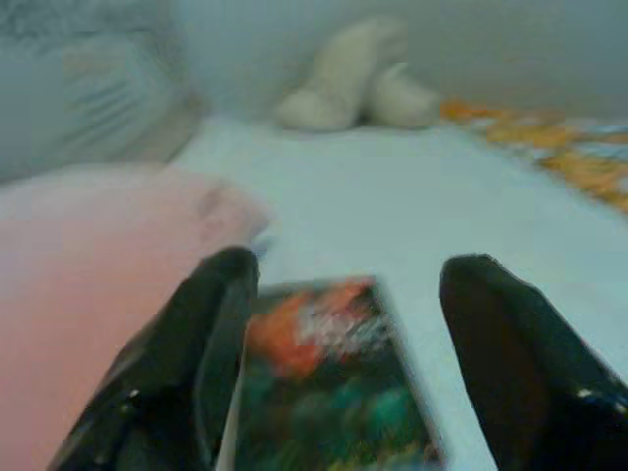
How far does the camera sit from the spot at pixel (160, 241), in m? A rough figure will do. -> 0.29
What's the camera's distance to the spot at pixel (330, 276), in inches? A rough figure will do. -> 18
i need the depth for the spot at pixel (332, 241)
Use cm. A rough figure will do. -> 54
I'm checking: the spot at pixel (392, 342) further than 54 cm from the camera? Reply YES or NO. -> NO
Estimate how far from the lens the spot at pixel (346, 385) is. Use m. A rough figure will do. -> 0.32
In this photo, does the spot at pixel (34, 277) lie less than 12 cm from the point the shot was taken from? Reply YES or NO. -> NO
